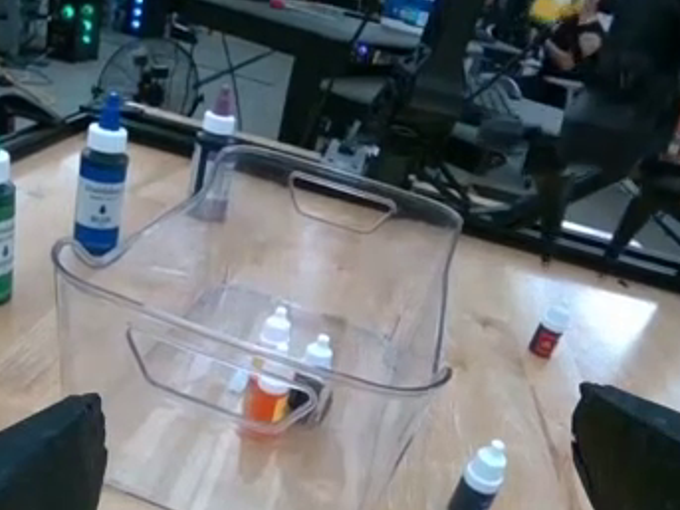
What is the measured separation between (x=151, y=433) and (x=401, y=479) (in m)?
0.14

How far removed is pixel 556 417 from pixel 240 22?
2.985ft

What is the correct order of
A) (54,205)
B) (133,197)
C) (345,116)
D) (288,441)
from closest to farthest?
(288,441) → (54,205) → (133,197) → (345,116)

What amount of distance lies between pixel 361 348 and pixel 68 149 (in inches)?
15.70

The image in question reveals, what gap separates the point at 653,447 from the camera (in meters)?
0.09

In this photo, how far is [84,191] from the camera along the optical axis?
450 millimetres

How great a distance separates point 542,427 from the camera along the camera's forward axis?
41.7 centimetres

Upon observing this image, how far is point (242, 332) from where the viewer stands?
420 millimetres

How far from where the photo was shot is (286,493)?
26.2 cm

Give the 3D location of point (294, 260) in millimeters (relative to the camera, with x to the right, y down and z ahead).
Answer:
(-34, 5, 465)

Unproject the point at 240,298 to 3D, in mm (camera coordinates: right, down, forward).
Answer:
(-73, 32, 460)

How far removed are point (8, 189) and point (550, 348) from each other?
405mm

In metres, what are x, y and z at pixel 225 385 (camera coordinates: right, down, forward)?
(-0.045, 0.051, 0.244)

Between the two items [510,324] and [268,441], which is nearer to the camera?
[268,441]

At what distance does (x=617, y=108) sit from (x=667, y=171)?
0.07 metres

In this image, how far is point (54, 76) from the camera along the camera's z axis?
337.3cm

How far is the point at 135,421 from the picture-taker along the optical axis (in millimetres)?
261

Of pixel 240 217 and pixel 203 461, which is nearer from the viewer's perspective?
pixel 203 461

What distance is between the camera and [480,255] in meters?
0.69

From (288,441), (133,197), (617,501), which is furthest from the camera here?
(133,197)

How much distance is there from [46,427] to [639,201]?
0.47 m

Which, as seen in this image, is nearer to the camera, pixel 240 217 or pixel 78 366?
pixel 78 366

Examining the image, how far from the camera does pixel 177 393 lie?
0.24 meters
